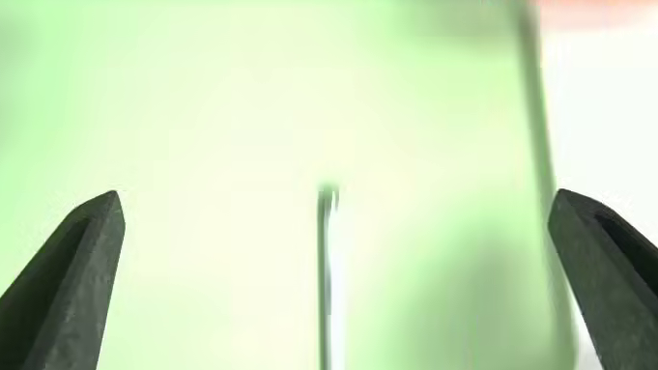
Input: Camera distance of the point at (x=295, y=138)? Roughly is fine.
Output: 34 centimeters
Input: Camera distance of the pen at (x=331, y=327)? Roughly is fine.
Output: 33 centimeters
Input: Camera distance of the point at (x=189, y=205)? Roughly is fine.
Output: 31 centimeters
